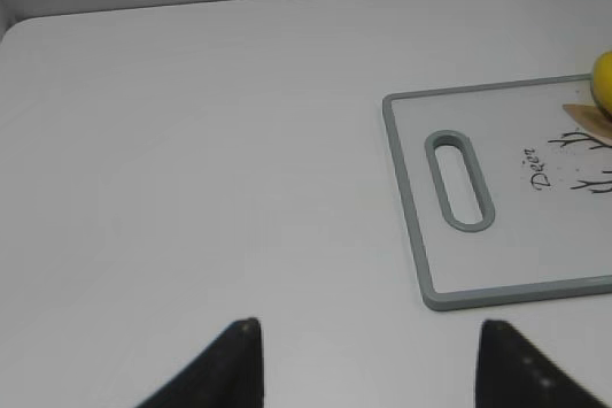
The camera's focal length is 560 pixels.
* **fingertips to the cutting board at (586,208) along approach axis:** 0.303 m
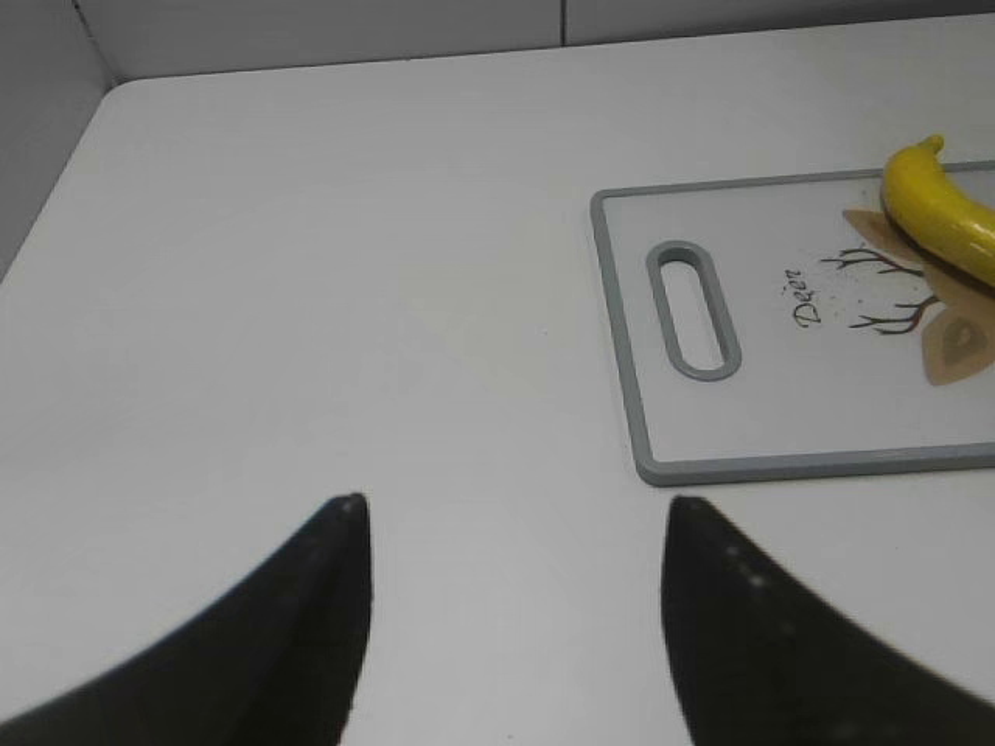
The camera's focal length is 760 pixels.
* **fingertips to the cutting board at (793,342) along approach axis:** 0.302 m
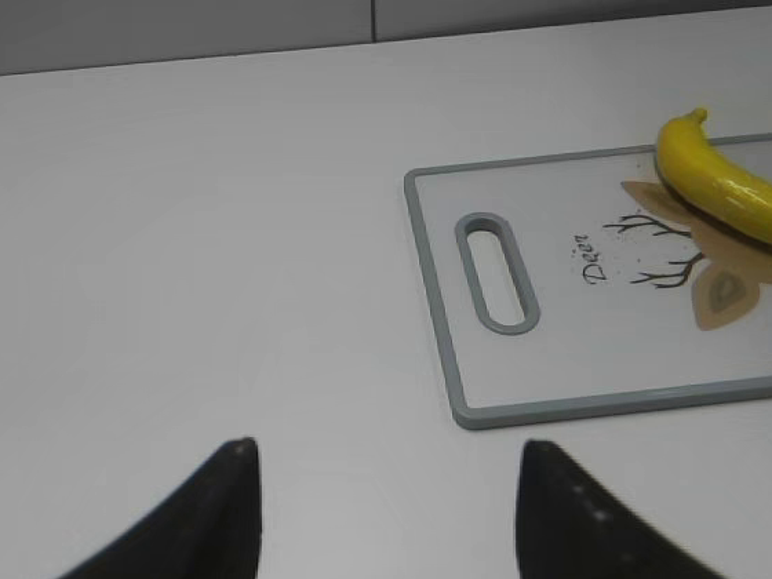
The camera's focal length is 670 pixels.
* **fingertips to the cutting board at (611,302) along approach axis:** 0.306 m
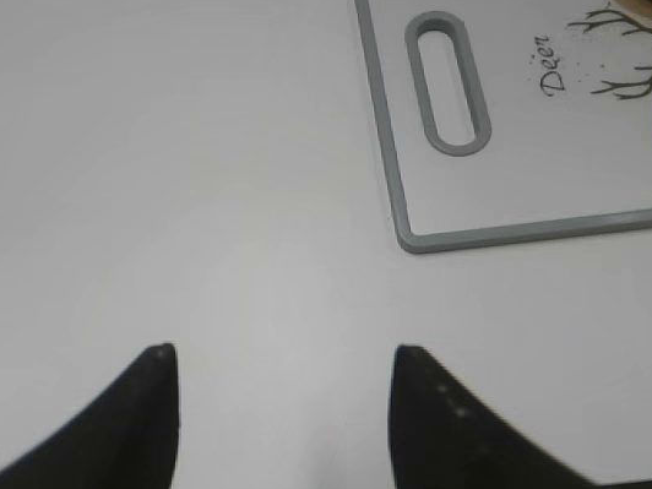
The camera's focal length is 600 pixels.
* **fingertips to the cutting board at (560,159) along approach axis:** 0.252 m
